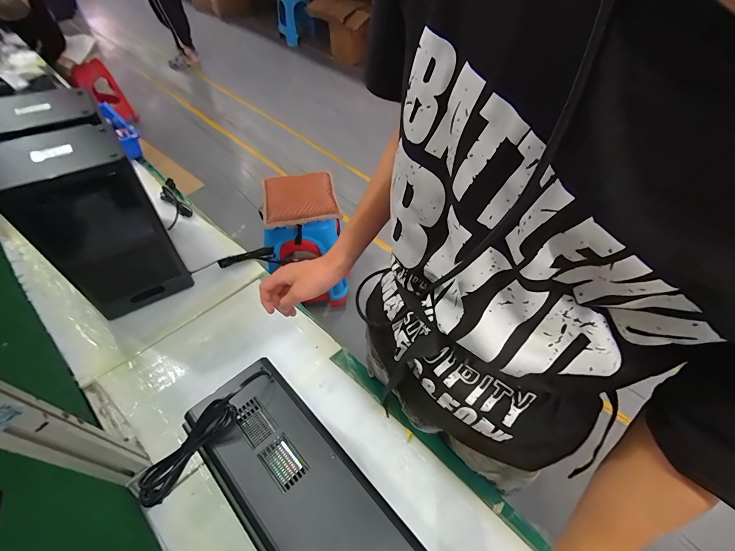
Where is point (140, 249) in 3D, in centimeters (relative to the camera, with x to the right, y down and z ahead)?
(-45.9, -5.2, 69.3)

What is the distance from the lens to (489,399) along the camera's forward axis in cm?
36.7

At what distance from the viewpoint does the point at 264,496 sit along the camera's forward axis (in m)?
0.414

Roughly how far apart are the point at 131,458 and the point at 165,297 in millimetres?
370

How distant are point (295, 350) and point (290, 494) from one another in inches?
13.41

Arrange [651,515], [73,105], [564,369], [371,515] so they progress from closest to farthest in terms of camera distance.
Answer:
[564,369], [651,515], [371,515], [73,105]

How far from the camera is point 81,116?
64.7 centimetres

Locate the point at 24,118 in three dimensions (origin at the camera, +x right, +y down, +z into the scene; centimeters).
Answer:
(-62.3, -28.5, 62.3)

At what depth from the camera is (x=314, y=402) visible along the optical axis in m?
0.672

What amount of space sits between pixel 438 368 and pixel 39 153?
0.702 meters

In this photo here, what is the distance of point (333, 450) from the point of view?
45.5cm

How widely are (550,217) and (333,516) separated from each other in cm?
41.5

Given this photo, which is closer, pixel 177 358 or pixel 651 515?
pixel 651 515

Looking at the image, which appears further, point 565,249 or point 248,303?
point 248,303

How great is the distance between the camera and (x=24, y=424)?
1.206ft

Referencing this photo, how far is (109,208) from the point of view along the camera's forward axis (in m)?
0.613

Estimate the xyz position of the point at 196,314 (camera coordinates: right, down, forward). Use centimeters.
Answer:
(-39.5, 9.0, 79.5)

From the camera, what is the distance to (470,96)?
0.218 m

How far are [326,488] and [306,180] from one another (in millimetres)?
1214

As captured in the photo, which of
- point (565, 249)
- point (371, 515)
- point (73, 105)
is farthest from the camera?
point (73, 105)

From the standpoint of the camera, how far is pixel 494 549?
55.1 cm

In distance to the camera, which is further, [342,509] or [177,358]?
[177,358]

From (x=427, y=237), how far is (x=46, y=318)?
902mm
